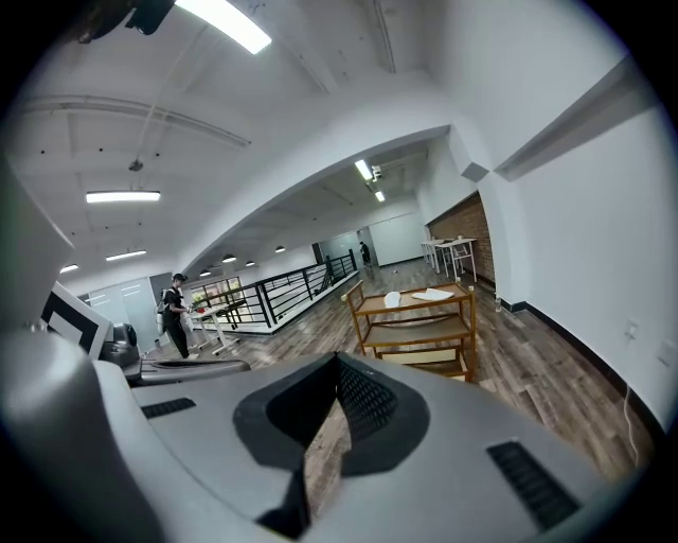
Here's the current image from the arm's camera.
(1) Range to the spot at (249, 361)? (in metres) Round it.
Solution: 1.9
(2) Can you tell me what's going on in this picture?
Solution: A wide fisheye view from a robot's gripper shows a bright indoor space with wood-look flooring, a wooden cart holding white items, black railings, and people near tables in the background.
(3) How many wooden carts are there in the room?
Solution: There is one wooden cart.
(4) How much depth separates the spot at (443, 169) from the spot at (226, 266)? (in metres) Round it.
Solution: 3.3
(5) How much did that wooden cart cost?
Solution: I can't tell the cart's price from a photo.
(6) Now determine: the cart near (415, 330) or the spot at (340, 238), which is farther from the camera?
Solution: spot at (340, 238)
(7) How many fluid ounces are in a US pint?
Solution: There are 16 US fluid ounces in a US pint.
